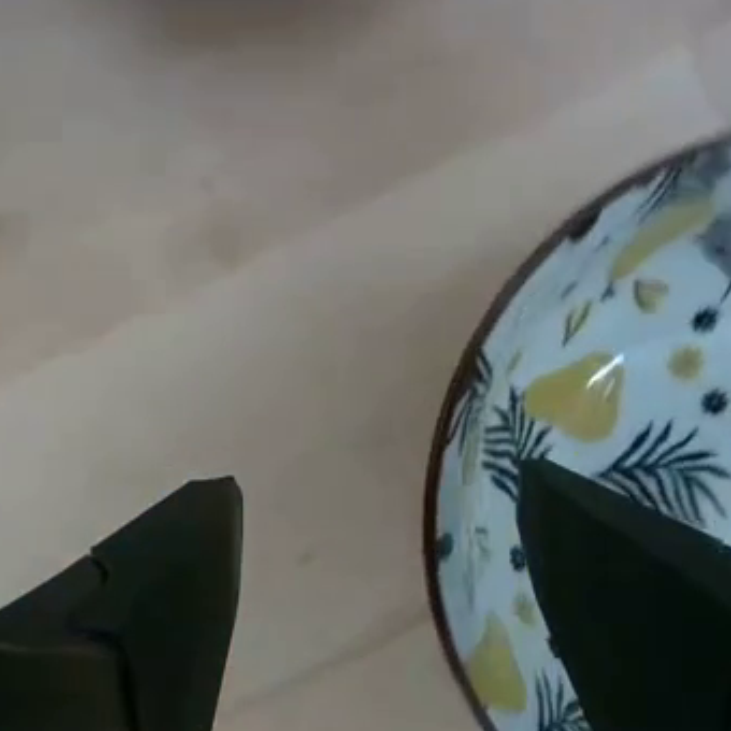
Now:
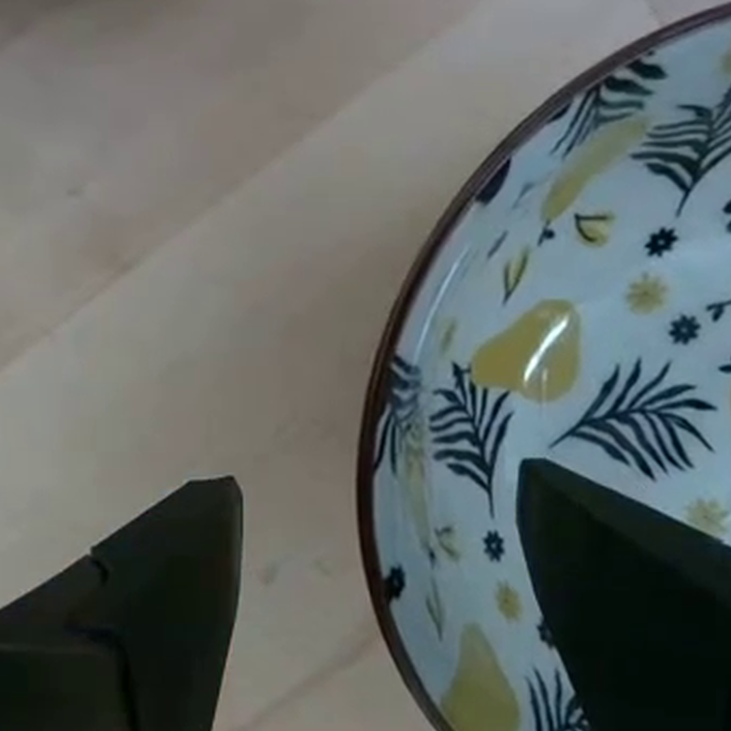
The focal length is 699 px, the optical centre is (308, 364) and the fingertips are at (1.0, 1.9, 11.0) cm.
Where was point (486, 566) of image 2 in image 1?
[510, 573]
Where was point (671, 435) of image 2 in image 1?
[690, 495]
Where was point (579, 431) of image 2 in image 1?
[608, 475]
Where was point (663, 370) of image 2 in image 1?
[690, 435]
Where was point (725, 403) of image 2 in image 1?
out of view
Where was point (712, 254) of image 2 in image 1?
out of view
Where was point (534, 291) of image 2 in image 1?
[589, 341]
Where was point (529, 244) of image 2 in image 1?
[593, 298]
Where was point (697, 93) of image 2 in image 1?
out of view
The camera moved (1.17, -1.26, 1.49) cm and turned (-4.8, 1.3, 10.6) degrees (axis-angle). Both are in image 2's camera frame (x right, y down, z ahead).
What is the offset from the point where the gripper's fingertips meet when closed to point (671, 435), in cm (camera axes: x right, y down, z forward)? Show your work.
Same point in image 1: (690, 495)
Lens distortion: small
Corrected for the turn = (690, 495) rotated by (4.8, -1.3, -10.6) degrees = (679, 365)
Shift in y = 365 - 435 = -70 px
Pixels from centre = 365 - 364 = 1 px
Depth = (focal length * move down - pixels from centre * move ahead) / shift = (699 * (-1.26) - 1 * 1.49) / (-70) = (-880.74 - 1.49) / (-70) = -882.23 / (-70) = 12.6 cm
Right of the camera = (x - centre x) * depth / focal length = (671 - 308) * 12.6 / 699 = 6.5 cm
Down from the camera = (y - centre y) * depth / focal length = (435 - 364) * 12.6 / 699 = 1.3 cm
From the fingertips = (right, down, depth) - fingertips = (6.5, 1.3, 12.6) - (1.0, 1.9, 11.0) = (5.5, -0.6, 1.6) cm
Would the fingertips close on that exact spot? no
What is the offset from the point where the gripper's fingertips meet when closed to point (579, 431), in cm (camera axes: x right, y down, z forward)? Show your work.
Same point in image 1: (608, 475)
Lens distortion: small
Corrected for the turn = (608, 475) rotated by (4.8, -1.3, -10.6) degrees = (597, 361)
Shift in y = 361 - 431 = -70 px
Pixels from centre = 361 - 364 = -3 px
Depth = (focal length * move down - pixels from centre * move ahead) / shift = (699 * (-1.26) - (-3) * 1.49) / (-70) = (-880.74 - (-4.47)) / (-70) = -876.27 / (-70) = 12.5 cm
Right of the camera = (x - centre x) * depth / focal length = (579 - 308) * 12.5 / 699 = 4.8 cm
Down from the camera = (y - centre y) * depth / focal length = (431 - 364) * 12.5 / 699 = 1.2 cm
From the fingertips = (right, down, depth) - fingertips = (4.8, 1.2, 12.5) - (1.0, 1.9, 11.0) = (3.8, -0.7, 1.5) cm
Would the fingertips close on that exact spot? no
